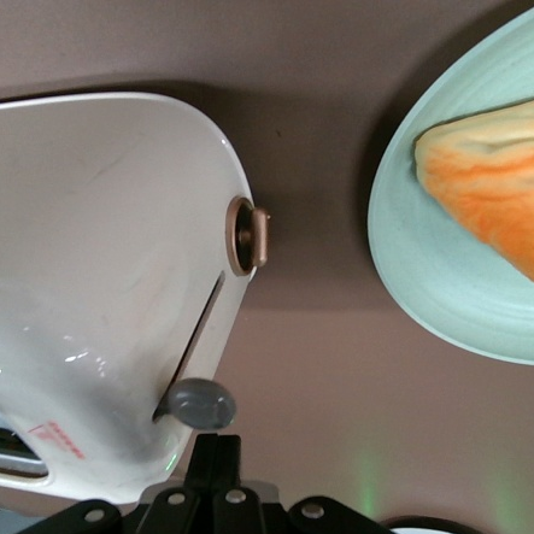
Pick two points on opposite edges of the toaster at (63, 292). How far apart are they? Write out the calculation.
True size ≈ 18.8 cm
Opposite edges: (63, 97), (63, 496)
Size in the image = 496 - 97 = 399 px
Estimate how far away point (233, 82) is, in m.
0.23
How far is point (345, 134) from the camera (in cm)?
22.9
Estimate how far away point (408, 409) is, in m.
0.37
